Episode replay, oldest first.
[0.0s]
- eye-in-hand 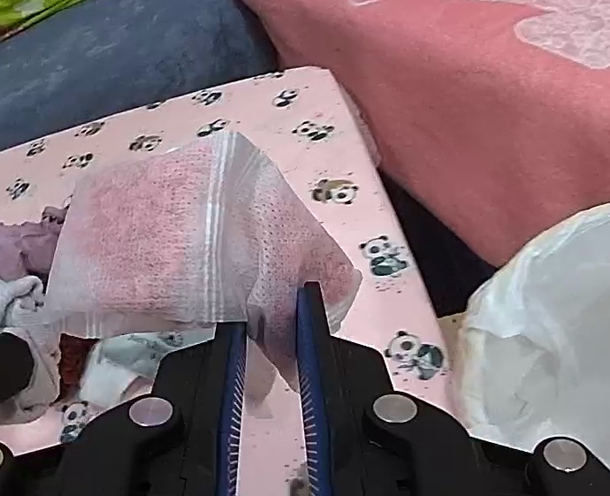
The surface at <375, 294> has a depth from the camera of 13.4 inches.
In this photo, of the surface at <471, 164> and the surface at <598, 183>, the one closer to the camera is the surface at <598, 183>.
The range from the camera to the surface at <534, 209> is 18.4 inches.
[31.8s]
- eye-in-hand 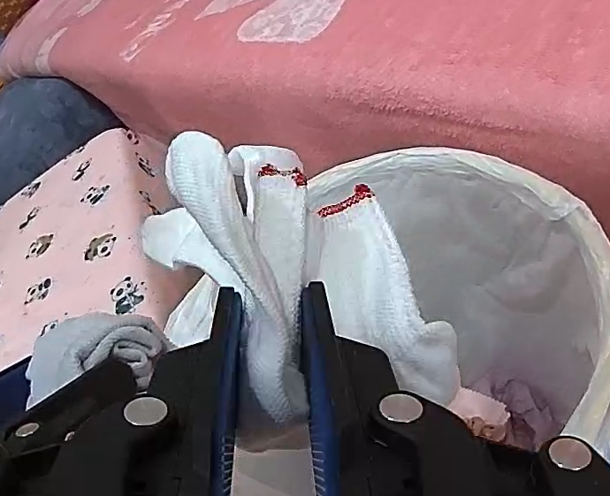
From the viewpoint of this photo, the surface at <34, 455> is 2.9 inches away.
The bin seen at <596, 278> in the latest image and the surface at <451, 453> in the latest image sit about 7.2 inches from each other.
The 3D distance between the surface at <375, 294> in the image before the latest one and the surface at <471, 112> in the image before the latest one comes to 9.4 inches.
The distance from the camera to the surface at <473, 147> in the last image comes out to 12.4 inches.
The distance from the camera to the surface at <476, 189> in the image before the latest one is 20.9 inches.
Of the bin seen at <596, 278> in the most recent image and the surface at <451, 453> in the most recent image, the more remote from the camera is the bin seen at <596, 278> in the most recent image.
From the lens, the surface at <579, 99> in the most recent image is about 10.0 inches away.
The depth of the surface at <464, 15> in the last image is 13.3 inches.
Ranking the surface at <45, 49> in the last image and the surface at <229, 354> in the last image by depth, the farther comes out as the surface at <45, 49> in the last image.
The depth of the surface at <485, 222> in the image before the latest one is 21.3 inches.
